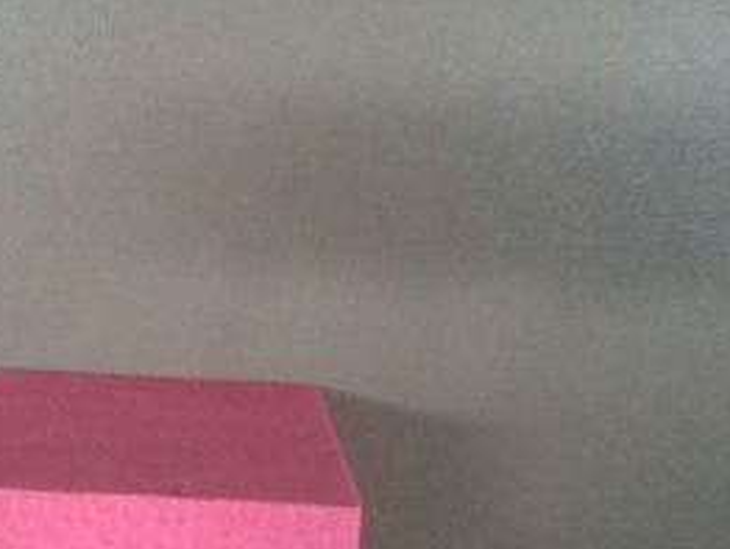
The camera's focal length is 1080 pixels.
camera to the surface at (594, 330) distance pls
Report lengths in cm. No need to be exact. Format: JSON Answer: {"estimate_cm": 21}
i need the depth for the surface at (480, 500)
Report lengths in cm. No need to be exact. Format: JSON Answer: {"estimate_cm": 21}
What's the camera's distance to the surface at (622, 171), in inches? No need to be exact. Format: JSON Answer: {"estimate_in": 8}
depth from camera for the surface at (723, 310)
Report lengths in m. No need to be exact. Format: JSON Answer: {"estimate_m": 0.21}
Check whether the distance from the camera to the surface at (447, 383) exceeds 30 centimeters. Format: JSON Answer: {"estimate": false}
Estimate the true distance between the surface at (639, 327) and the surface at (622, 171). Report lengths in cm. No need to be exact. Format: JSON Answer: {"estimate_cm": 3}
